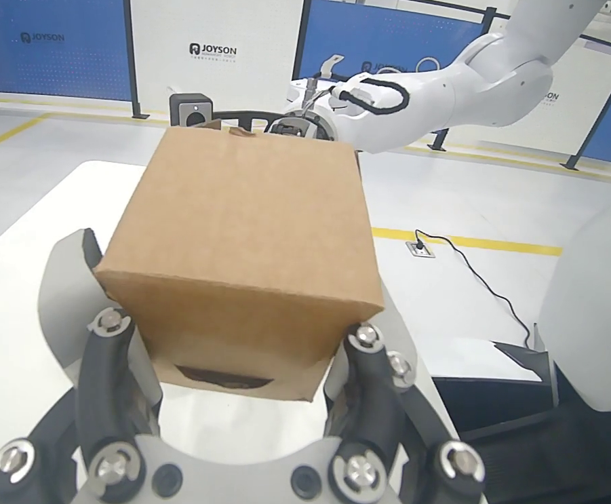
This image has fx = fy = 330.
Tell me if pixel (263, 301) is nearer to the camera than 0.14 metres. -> yes
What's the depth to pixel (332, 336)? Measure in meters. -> 0.10
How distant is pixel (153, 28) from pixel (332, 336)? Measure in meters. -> 3.22
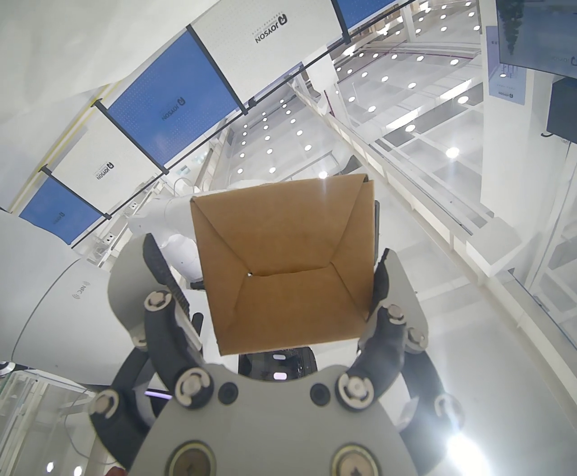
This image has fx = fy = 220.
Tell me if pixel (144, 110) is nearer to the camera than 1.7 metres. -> no
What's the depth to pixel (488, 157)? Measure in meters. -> 3.07
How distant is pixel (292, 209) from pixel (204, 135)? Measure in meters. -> 3.31
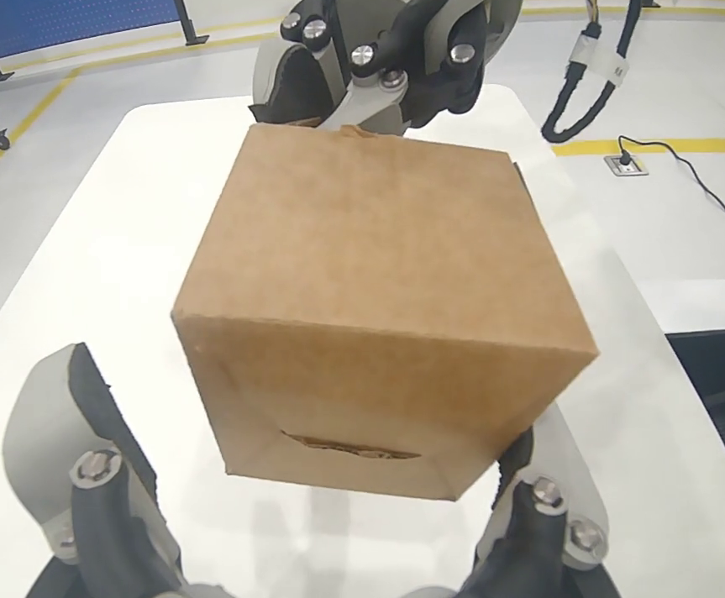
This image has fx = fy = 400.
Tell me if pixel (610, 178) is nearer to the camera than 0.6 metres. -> no
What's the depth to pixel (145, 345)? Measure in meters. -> 0.33
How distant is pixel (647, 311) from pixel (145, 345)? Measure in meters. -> 0.43
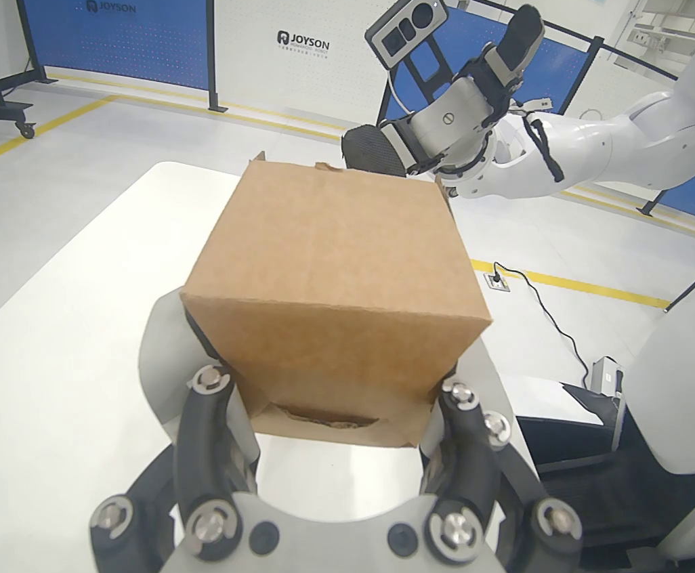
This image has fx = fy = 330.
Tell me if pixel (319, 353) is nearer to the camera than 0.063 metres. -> no
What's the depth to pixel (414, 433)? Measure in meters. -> 0.13
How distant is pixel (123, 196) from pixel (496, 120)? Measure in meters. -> 0.55
